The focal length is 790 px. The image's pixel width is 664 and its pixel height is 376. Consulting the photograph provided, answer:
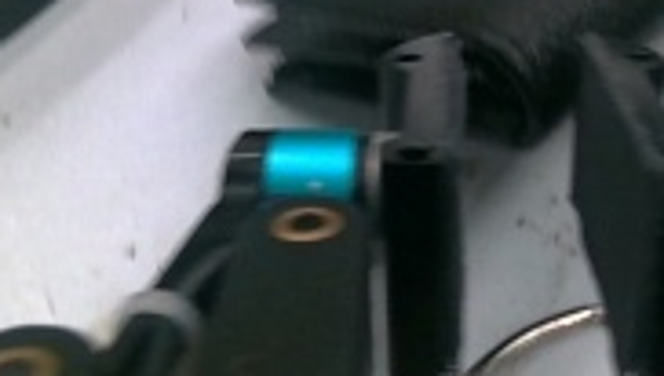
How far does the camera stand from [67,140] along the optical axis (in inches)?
7.17

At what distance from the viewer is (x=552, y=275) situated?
15.7 cm

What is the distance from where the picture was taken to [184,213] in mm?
171

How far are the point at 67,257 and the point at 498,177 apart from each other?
3.49 inches

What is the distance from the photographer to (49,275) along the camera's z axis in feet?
0.547

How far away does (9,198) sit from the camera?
0.578 ft

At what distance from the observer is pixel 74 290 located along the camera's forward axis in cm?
16.5

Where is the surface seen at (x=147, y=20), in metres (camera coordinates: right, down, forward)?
(-0.044, -0.041, 0.198)

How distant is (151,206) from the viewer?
0.565 feet

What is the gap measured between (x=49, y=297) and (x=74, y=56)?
0.195 ft

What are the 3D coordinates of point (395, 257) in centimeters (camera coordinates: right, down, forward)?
(0.7, 0.7, 8.2)

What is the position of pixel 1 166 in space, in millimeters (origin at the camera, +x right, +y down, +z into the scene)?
(-69, -5, 180)

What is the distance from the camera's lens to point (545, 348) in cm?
15.0

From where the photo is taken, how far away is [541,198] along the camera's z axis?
0.543ft
